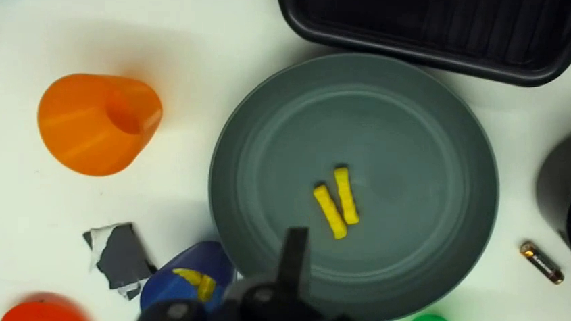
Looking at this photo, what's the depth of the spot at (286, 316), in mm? Approx. 107 millimetres.
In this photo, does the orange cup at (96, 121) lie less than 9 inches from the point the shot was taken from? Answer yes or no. No.
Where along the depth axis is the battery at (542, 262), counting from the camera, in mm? Approx. 434 millimetres.
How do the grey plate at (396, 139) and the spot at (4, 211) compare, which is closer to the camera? The grey plate at (396, 139).
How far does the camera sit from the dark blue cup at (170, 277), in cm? Approx. 41.9 centimetres.
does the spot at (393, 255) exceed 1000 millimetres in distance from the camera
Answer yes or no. No.
